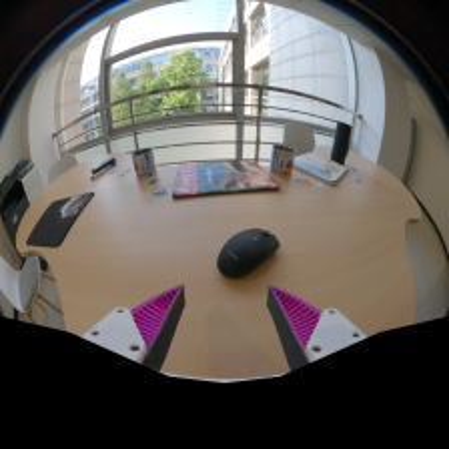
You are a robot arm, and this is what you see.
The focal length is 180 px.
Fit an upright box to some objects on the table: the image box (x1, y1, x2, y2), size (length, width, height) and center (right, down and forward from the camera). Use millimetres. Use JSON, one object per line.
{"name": "black computer mouse", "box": [216, 229, 281, 279], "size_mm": [98, 53, 38], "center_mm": [35, 45, 263]}

